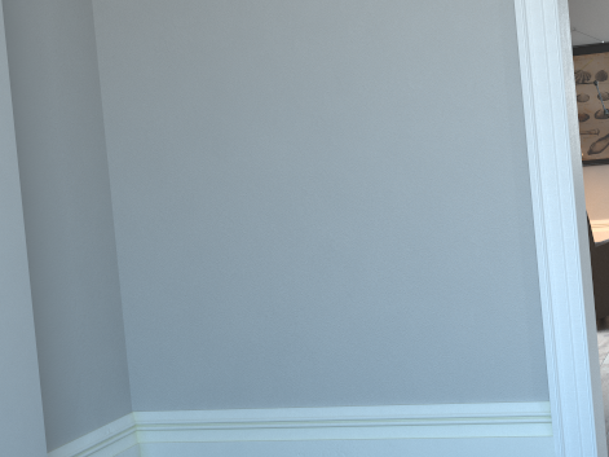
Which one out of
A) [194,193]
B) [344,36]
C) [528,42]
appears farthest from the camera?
[194,193]

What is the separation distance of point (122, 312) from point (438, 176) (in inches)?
50.4

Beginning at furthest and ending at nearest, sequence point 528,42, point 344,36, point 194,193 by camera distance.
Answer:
point 194,193 → point 344,36 → point 528,42

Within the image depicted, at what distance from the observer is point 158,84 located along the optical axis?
13.4 ft

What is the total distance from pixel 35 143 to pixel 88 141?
1.01ft

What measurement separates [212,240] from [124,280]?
381mm

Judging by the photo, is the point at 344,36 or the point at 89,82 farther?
the point at 89,82

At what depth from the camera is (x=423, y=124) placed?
3.74 metres

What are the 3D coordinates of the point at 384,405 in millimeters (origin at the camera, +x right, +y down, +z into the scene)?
(271, 594, 3875)

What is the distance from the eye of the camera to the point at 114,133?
4170 mm

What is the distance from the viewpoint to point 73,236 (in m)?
3.96

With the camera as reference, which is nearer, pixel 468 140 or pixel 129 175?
pixel 468 140

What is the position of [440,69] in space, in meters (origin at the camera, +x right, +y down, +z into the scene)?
(0.44, -0.52, 3.70)

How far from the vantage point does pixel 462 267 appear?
3.74m

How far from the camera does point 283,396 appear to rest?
402cm

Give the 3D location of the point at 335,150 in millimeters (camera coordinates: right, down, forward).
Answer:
(105, -262, 3865)

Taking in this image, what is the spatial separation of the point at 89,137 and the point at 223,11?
647 mm

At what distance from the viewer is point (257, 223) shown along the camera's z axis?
3995 millimetres

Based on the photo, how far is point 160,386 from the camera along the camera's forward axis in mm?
4194

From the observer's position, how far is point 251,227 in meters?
4.00

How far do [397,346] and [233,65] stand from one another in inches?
43.8

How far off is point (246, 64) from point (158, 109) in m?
0.37

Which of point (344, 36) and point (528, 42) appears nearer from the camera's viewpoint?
point (528, 42)
